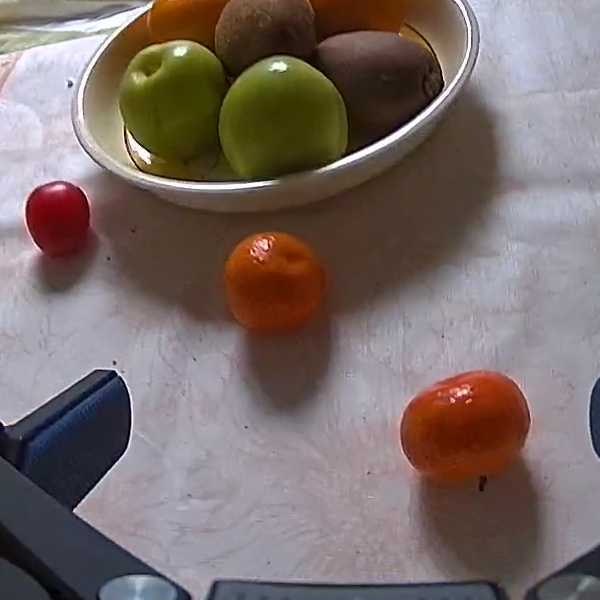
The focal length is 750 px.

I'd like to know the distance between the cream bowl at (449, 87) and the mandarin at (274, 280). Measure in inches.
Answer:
About 4.6 in.
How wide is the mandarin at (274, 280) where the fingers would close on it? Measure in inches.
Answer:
About 1.5 in.
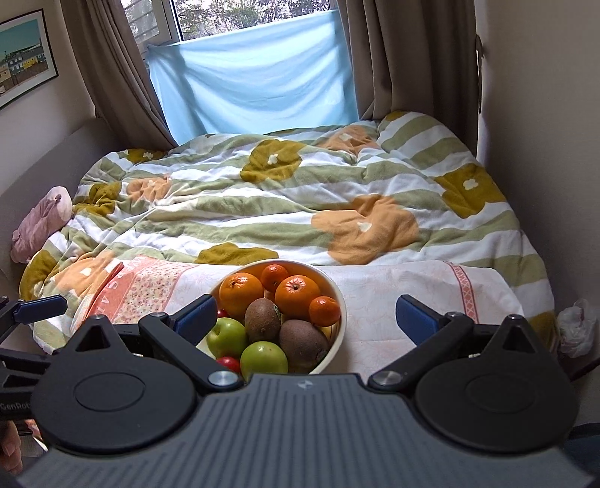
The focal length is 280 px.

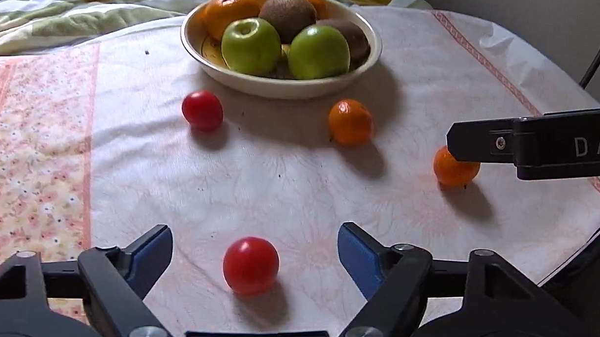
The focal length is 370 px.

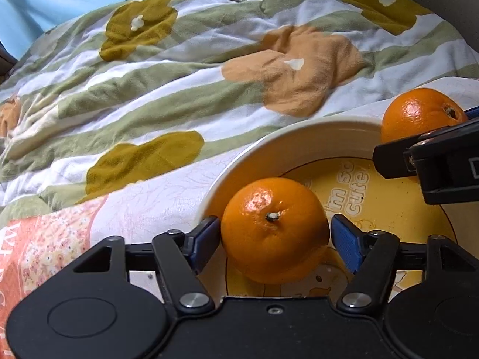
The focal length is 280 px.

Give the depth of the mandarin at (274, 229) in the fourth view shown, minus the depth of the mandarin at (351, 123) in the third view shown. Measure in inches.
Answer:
-5.6 in.
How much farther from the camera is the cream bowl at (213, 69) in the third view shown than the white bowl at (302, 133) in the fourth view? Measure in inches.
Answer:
4.3 in.
